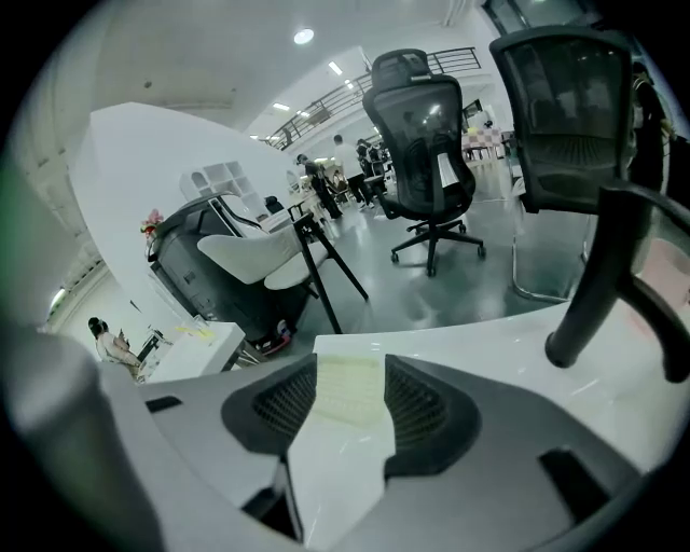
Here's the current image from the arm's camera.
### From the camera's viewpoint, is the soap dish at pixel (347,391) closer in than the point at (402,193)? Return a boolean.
true

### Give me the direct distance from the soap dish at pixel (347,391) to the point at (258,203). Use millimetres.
3014 millimetres

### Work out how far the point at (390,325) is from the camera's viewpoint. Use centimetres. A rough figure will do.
83 centimetres

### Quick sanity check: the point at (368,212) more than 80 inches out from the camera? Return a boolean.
true

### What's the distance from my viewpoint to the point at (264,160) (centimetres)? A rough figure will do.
270 centimetres

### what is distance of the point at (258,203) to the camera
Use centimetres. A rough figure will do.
239 centimetres

